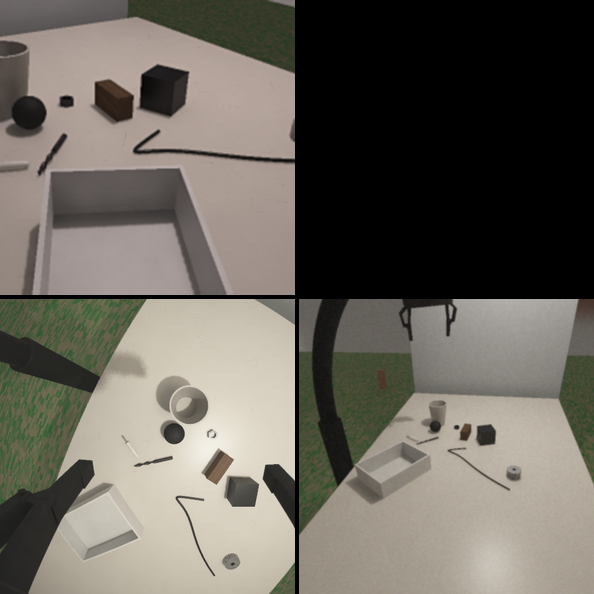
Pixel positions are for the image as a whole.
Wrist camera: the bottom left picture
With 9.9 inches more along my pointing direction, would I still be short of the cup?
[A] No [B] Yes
[B] Yes
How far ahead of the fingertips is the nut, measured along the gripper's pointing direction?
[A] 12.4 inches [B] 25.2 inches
[A] 12.4 inches
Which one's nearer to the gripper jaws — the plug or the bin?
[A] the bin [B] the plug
[B] the plug
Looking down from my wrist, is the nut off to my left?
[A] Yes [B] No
[B] No
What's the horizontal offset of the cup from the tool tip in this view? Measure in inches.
0.8 inches right
